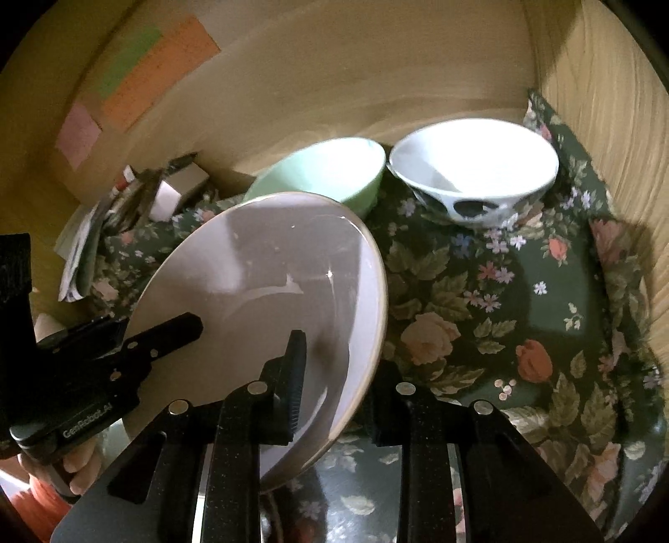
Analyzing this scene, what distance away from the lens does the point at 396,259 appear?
190mm

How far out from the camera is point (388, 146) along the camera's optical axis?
0.263m

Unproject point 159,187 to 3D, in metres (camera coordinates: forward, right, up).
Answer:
(0.261, -0.212, 0.111)

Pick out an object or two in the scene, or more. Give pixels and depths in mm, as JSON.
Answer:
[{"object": "pale pink plate", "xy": [259, 276], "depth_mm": 156}, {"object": "mint green bowl", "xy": [330, 171], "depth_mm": 270}]

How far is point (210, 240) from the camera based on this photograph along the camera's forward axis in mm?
155

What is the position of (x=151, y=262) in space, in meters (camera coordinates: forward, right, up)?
(0.286, -0.235, 0.018)

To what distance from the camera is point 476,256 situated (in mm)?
162

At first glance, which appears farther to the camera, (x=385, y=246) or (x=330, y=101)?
(x=330, y=101)

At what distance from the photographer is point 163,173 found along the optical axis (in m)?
0.271

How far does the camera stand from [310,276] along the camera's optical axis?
0.142 m

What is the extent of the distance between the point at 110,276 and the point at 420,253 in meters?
0.400

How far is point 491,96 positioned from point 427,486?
31.6cm

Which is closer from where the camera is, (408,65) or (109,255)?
(408,65)

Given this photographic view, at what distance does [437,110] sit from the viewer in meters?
0.216

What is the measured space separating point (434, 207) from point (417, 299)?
0.071 metres

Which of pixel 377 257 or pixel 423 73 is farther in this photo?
pixel 423 73

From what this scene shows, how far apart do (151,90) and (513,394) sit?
444mm

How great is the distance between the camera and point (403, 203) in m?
0.228
